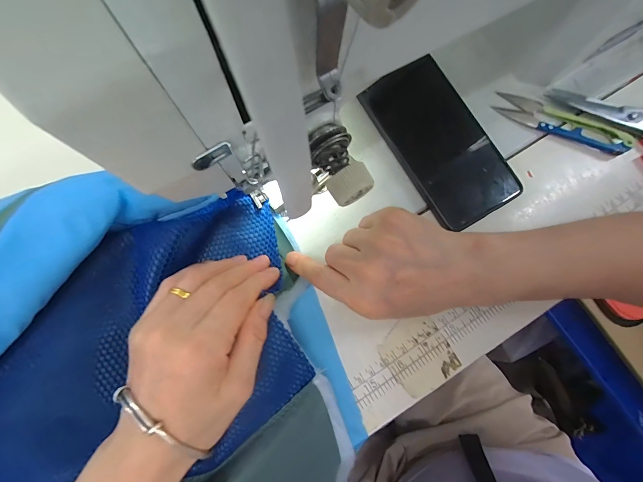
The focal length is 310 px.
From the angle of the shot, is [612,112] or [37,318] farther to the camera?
[612,112]

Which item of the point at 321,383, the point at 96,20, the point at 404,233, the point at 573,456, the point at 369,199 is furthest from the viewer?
the point at 573,456

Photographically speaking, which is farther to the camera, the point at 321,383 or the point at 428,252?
the point at 321,383

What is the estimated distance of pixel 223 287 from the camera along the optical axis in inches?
7.91

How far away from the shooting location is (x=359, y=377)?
243mm

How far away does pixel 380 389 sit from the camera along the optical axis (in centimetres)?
24.2

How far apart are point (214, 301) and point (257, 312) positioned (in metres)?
0.028

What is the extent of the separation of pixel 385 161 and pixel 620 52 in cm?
24.9

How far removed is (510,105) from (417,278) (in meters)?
0.211

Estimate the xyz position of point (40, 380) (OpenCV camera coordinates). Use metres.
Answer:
(-0.184, 0.091, 0.202)

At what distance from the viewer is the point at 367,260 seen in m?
0.193

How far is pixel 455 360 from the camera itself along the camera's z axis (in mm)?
247

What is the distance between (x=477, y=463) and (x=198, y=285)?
1.195ft

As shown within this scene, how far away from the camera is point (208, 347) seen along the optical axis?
0.166 metres

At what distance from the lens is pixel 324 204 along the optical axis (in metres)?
0.268

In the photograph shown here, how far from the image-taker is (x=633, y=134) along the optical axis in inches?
11.34

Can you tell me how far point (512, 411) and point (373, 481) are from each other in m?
0.201

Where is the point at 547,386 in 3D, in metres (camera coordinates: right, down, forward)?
(0.582, 0.376, 0.794)

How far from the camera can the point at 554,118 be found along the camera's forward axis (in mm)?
285

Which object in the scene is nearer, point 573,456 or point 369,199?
point 369,199

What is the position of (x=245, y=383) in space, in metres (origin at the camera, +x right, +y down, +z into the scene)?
(-0.045, 0.084, 0.183)

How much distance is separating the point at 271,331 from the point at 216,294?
0.048 metres

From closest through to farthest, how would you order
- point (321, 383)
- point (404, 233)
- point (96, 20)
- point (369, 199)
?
point (96, 20), point (404, 233), point (321, 383), point (369, 199)
